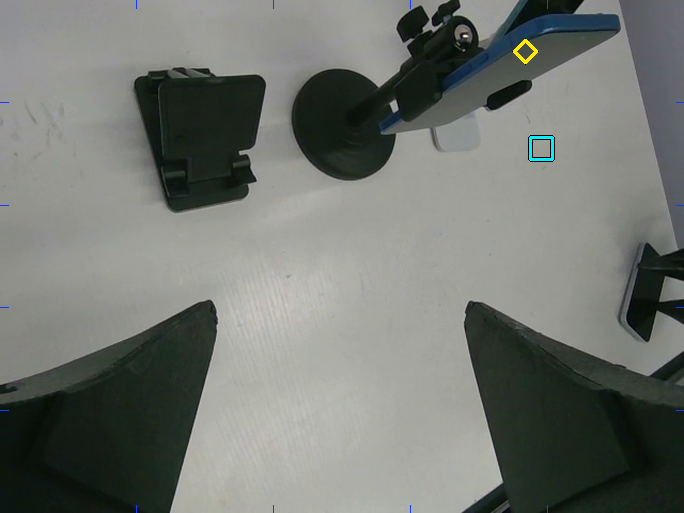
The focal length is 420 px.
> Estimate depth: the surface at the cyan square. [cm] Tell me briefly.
Close to 56.2 cm.
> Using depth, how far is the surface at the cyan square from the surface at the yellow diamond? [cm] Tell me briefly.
~39.9 cm
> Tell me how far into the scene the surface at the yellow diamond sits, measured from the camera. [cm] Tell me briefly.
That's 20.7 cm.
